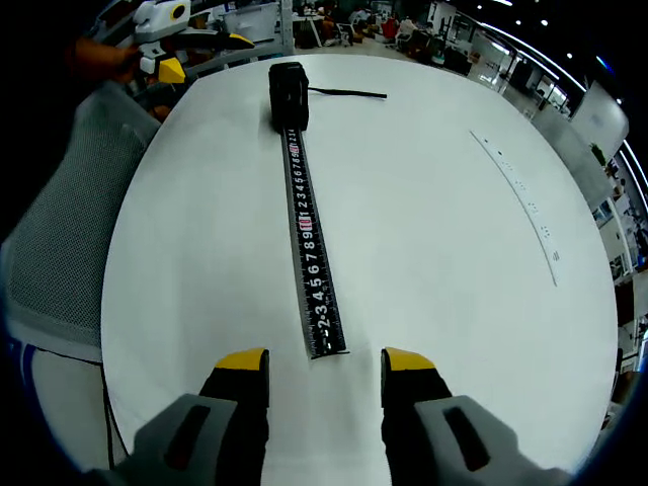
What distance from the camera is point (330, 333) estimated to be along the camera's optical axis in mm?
141

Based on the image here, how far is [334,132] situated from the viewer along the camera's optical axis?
0.807 feet

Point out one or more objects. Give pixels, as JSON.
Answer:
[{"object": "mesh chair", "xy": [62, 232]}]

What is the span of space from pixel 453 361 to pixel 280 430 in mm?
148

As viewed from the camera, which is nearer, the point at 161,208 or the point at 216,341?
the point at 216,341

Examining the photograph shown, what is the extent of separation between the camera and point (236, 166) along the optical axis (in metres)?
0.22

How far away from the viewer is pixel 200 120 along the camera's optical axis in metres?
0.27

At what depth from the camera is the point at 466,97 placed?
14.65 inches

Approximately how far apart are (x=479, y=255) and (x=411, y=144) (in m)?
0.17

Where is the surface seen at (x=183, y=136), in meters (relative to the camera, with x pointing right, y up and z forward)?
(-0.229, 0.185, 0.256)

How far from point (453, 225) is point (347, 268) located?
0.12 m

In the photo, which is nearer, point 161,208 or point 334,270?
point 334,270

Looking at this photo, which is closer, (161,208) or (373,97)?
(161,208)

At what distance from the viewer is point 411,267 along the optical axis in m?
0.17

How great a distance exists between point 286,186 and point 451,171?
8.04 inches

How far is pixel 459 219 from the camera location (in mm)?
196

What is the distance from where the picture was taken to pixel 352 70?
369 millimetres

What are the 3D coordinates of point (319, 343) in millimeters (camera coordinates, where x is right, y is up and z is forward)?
(-4, -65, 138)
